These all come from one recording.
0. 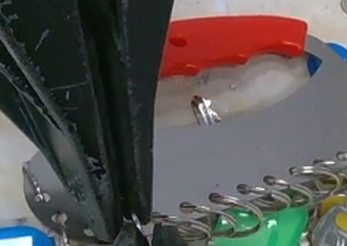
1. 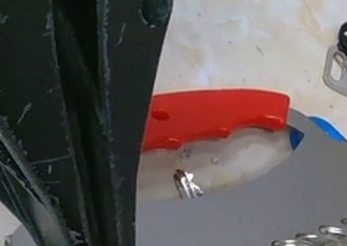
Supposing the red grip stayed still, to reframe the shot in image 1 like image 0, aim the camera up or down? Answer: Down
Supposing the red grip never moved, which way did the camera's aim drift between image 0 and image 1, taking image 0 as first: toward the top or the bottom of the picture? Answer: The top
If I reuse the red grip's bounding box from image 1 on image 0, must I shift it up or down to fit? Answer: Up
